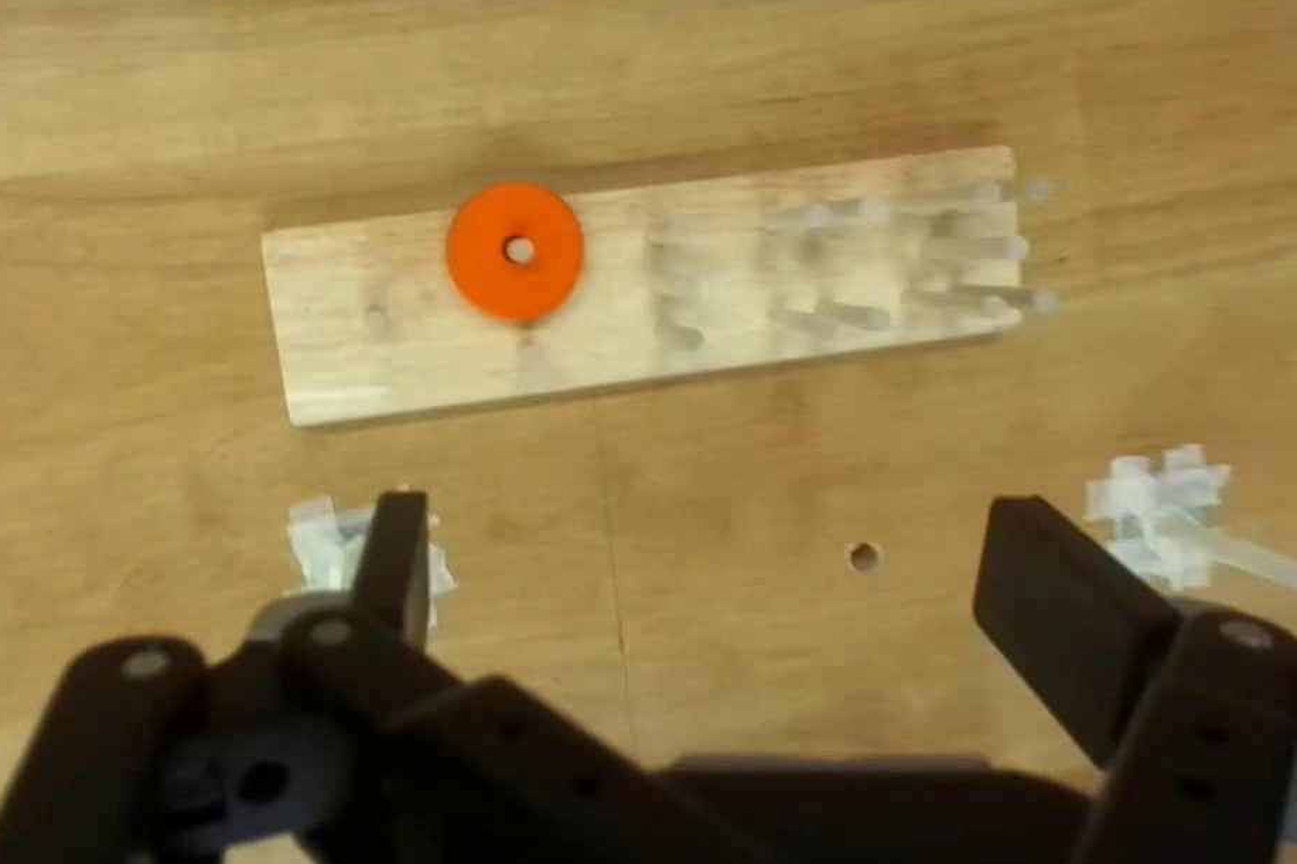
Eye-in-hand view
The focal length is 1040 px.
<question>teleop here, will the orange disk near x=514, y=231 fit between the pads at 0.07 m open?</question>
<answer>yes</answer>
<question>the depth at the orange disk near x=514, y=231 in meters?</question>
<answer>about 0.277 m</answer>
